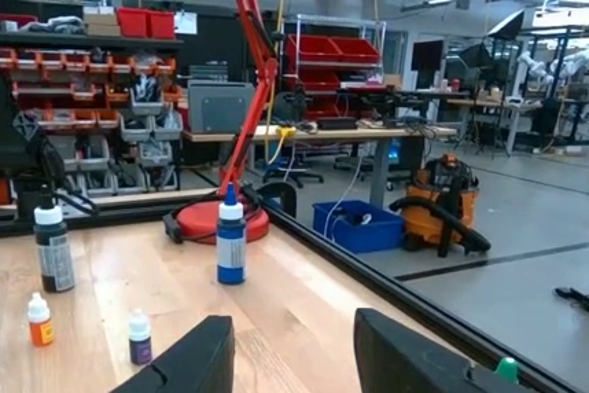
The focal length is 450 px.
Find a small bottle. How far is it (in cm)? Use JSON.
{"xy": [37, 307], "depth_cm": 40.0}
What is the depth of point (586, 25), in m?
4.678
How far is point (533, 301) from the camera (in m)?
2.400
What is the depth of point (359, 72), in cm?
367.9
